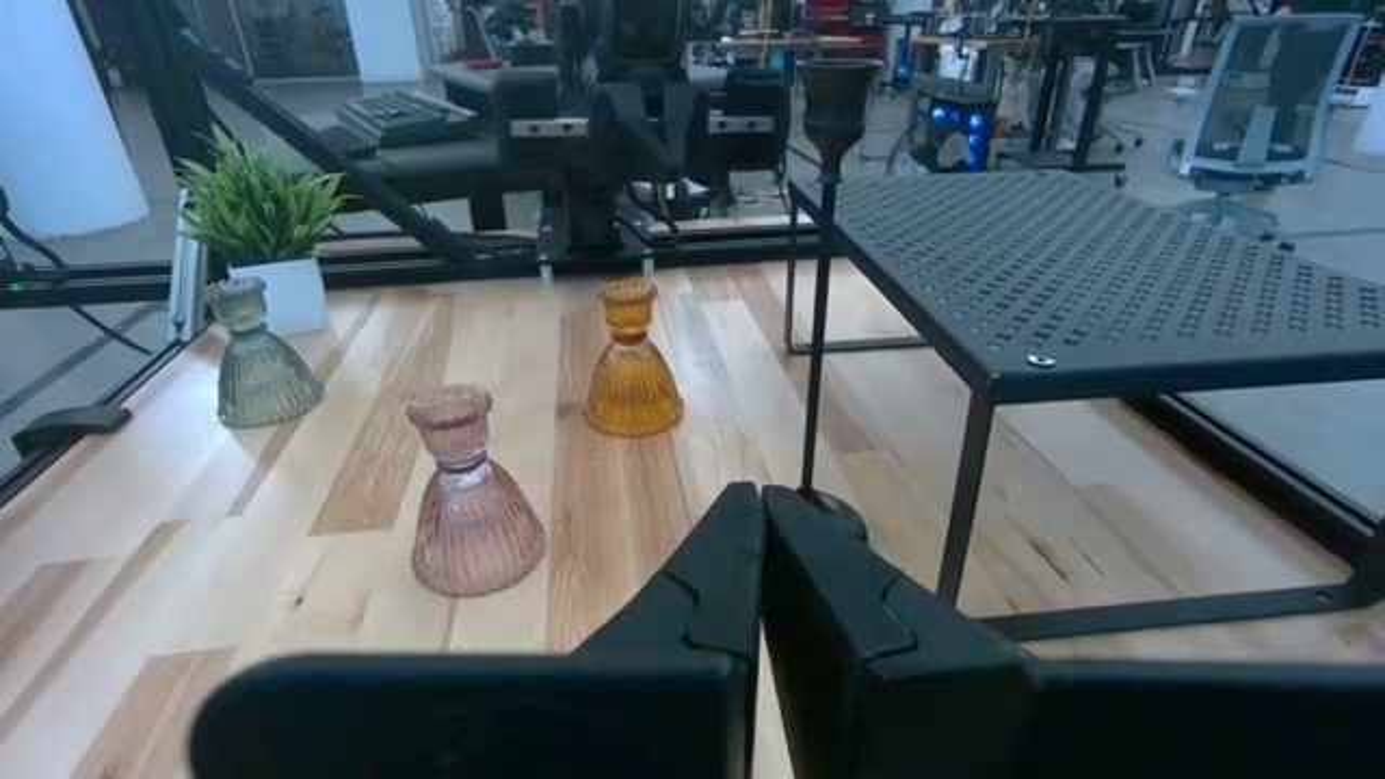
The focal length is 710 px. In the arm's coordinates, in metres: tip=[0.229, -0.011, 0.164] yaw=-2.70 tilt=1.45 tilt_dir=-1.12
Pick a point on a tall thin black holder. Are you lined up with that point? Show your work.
Tall thin black holder: pixel (838, 78)
Spot straight below the gripper: below the image
Error right in the image ≈ 0.041 m
Error up in the image ≈ 0.189 m
Image right, in the arm's axes = (cos(yaw), sin(yaw)) = (cos(-2.70), sin(-2.70)) = (-0.904, -0.427)
Image up, in the arm's axes = (-sin(yaw), cos(yaw)) = (0.427, -0.904)
Move = error right * image right + error up * image up = 0.041 * (-0.904, -0.427) + 0.189 * (0.427, -0.904) = (0.044, -0.188) m
New position = tip + move = (0.229, -0.011) + (0.044, -0.188) = (0.273, -0.199) m
Length of the move = sqrt(0.044^2 + (-0.188)^2) = 0.193 m
Lined up (within 0.02 m)? 0.193 >= 0.02, so no
